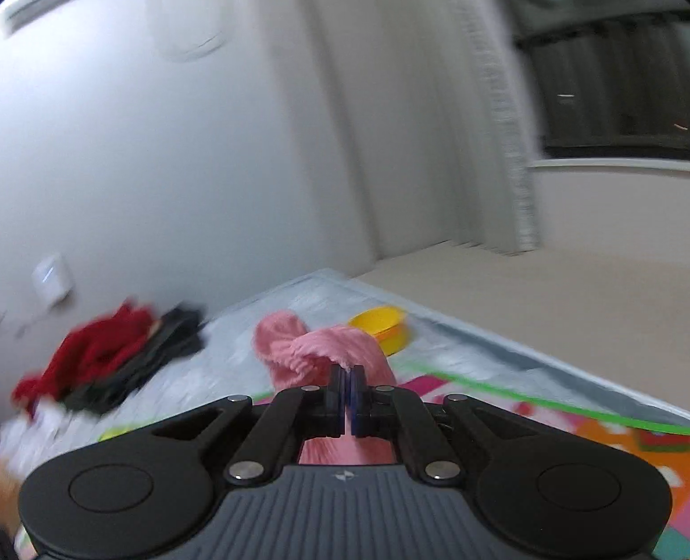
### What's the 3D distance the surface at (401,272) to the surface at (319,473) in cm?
132.2 centimeters

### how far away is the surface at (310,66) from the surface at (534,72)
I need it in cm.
93.6 centimeters

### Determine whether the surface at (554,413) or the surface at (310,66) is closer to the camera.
the surface at (554,413)

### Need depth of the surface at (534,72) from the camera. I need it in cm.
100.9 centimeters

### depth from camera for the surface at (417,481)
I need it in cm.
5.2 centimeters

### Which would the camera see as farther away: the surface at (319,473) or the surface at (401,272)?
the surface at (401,272)

